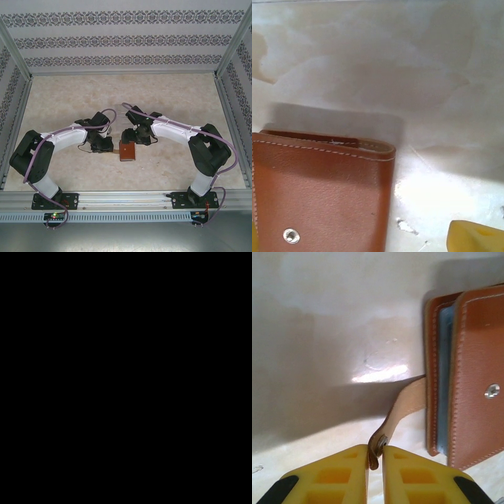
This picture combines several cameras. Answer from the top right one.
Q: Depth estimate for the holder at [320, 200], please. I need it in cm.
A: 11.7 cm.
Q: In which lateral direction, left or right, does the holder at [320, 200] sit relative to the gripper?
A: Left.
